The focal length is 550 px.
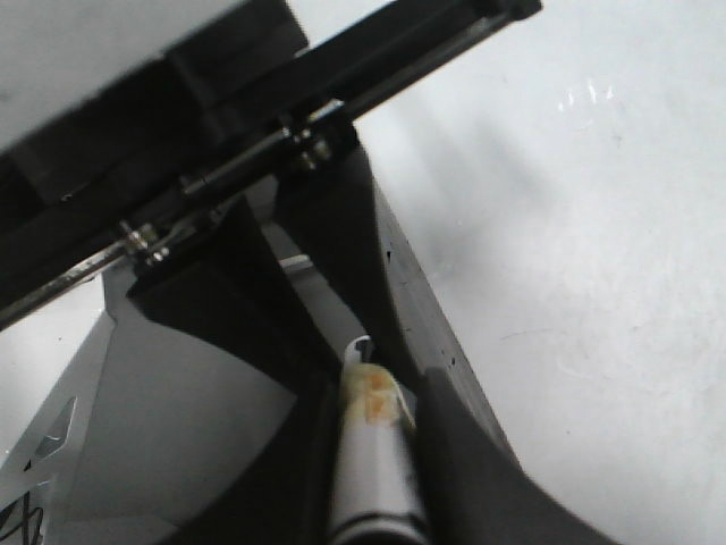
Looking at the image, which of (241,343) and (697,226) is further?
(697,226)

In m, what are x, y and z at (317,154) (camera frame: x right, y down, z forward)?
(-0.011, -0.023, 0.122)

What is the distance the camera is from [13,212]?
0.383 ft

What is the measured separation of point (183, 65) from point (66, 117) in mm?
24

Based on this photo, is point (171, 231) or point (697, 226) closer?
point (171, 231)

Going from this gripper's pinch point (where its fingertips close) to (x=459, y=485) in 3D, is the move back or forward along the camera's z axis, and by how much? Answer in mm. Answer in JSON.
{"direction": "back", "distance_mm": 46}

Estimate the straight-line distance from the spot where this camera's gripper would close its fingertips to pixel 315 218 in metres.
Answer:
0.043

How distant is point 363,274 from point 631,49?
144 mm

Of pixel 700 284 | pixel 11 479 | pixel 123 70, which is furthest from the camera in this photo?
pixel 11 479

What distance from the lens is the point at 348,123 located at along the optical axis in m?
0.127

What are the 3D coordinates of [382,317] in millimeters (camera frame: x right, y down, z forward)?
(4, 14, 138)

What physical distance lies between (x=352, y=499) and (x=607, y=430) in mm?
141

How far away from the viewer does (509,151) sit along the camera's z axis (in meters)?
0.234

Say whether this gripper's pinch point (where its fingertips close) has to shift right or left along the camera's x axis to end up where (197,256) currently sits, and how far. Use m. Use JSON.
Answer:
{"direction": "left", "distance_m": 0.038}

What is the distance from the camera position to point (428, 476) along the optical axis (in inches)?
2.98

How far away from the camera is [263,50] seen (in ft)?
0.340

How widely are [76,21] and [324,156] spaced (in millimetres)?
62

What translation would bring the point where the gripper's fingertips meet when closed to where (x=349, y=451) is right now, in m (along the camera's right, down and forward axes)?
(-0.003, -0.003, -0.034)

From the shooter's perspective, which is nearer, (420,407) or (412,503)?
(412,503)

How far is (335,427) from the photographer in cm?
9.0

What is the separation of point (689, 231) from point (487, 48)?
4.97 inches

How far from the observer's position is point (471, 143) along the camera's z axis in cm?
25.1

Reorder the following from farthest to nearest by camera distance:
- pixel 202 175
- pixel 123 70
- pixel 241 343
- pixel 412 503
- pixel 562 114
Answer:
pixel 562 114 > pixel 241 343 > pixel 202 175 > pixel 123 70 > pixel 412 503

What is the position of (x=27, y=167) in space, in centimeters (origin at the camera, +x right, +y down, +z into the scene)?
(-6.3, -1.7, 10.4)

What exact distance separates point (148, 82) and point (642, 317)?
161 mm

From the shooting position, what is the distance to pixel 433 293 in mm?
249

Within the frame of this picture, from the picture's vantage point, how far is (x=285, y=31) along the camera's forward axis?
0.106 m
